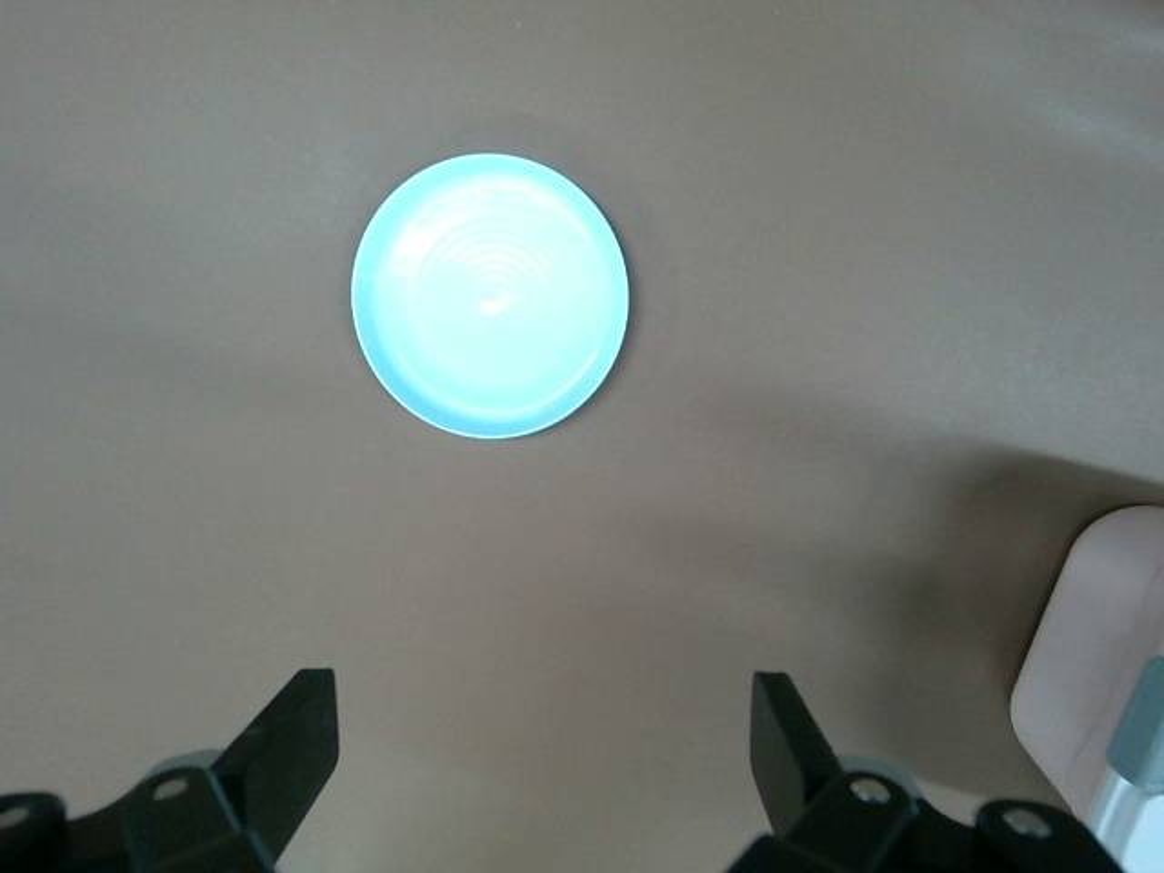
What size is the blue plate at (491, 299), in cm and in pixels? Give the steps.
True span ≈ 18.5 cm
Edges: (491, 155), (491, 437)
Apparent span = 437 − 155 = 282 px
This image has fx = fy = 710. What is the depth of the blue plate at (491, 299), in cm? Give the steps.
Depth = focal length × true span ÷ apparent span = 710 × 18.5 ÷ 282 = 46.6 cm
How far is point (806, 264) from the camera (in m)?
0.466
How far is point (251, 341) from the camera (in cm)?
50.0
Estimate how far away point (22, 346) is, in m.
0.512
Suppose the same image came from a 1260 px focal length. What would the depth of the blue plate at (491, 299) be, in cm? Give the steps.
Depth = focal length × true span ÷ apparent span = 1260 × 18.5 ÷ 282 = 82.7 cm
